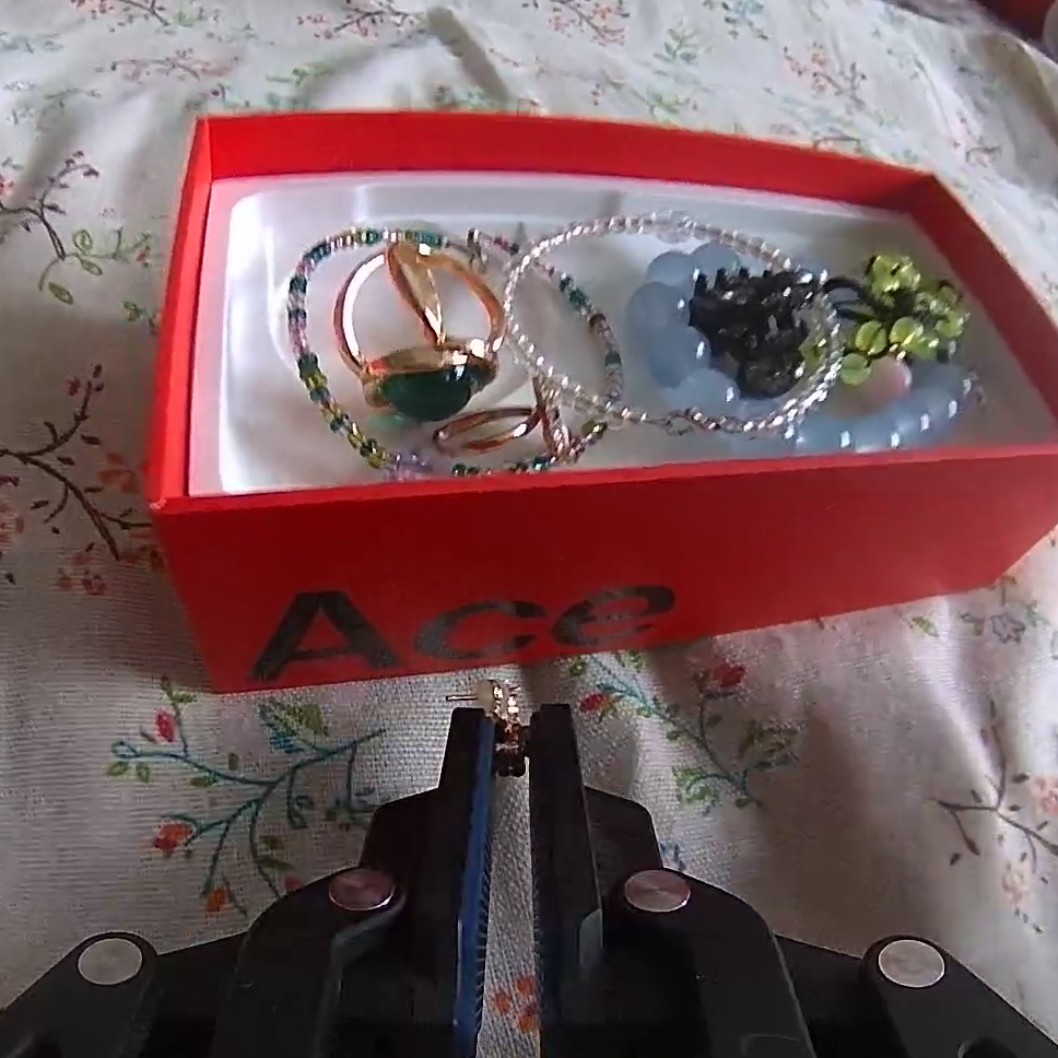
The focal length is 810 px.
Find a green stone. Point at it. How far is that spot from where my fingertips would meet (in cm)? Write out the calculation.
Where the fingertips would meet: pixel (521, 720), depth ≈ 13.1 cm
Green stone: pixel (438, 394), depth ≈ 12.4 cm
Ahead = object depth - fingertip depth = 12.4 - 13.1 = -0.7 cm
Right of the fingertips ≈ -1.3 cm
Down from the fingertips ≈ -5.3 cm
Straight-line distance = √(ahead² + right² + down²) = √((-0.7)² + (-1.3)² + (-5.3)²) = 5.5 cm
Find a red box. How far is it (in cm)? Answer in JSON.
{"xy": [298, 586], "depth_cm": 10.6}
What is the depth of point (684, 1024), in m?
0.061
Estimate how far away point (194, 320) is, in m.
0.117
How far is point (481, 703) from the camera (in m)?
0.134
